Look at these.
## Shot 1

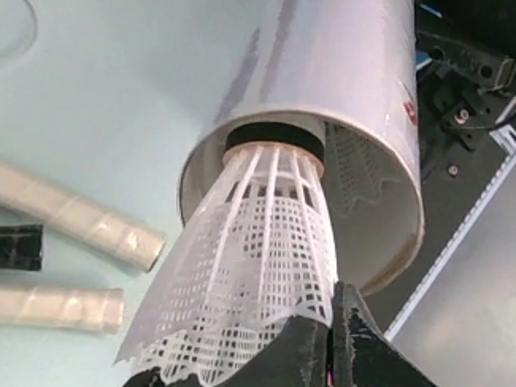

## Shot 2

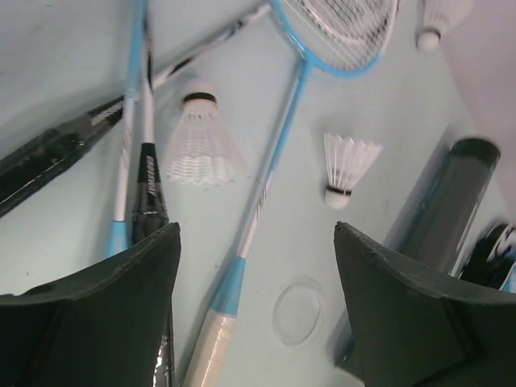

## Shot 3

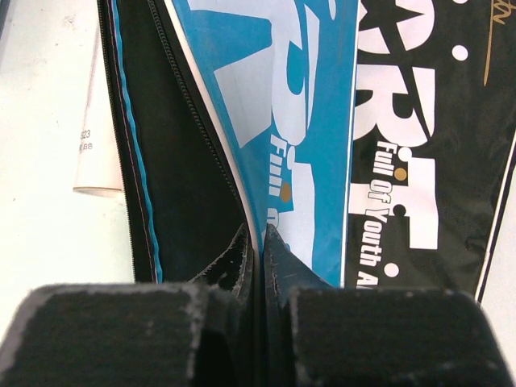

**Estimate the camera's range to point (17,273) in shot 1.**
414 millimetres

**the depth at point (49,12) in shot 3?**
332 millimetres

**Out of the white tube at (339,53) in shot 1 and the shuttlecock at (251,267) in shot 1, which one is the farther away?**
the white tube

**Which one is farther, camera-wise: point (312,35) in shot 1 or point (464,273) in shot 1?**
point (464,273) in shot 1

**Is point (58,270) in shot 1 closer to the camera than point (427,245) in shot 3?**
no

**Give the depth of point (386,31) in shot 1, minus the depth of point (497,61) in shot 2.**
-254 millimetres

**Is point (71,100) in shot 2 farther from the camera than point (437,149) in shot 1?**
no

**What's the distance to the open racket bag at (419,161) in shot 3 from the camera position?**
290 millimetres

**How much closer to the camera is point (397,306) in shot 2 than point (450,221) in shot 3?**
200 millimetres

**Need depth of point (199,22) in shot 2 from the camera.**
255 millimetres

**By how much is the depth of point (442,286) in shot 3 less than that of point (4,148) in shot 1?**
160 millimetres

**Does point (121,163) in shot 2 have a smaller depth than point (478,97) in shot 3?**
yes

